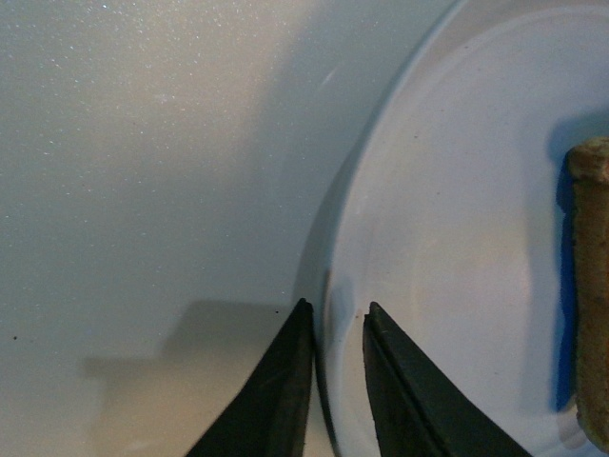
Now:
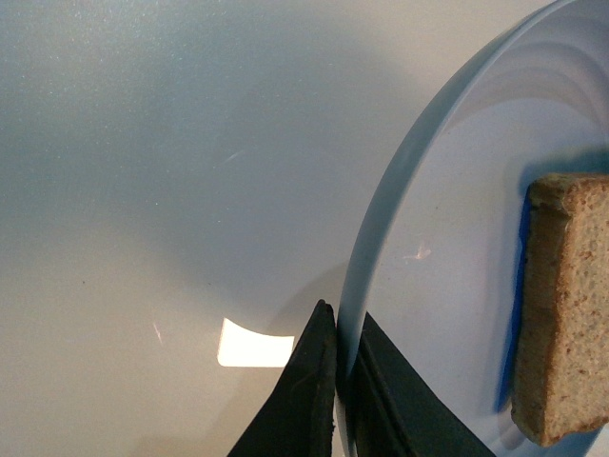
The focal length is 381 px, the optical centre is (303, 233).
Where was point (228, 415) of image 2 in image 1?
out of view
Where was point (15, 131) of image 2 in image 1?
out of view
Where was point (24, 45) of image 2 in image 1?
out of view
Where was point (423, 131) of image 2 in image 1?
moved
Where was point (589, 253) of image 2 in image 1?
out of view
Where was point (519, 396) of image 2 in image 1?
moved
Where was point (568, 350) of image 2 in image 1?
out of view
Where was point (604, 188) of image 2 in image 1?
out of view
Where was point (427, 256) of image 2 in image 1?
moved
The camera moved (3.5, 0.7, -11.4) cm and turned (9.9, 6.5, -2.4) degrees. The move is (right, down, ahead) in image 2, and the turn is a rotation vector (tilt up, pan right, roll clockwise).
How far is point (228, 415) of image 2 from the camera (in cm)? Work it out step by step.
In image 1: out of view, so can't triangulate
Depth by eye ≈ 21.8 cm
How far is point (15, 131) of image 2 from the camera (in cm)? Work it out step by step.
In image 1: out of view, so can't triangulate
Depth by eye ≈ 17.6 cm
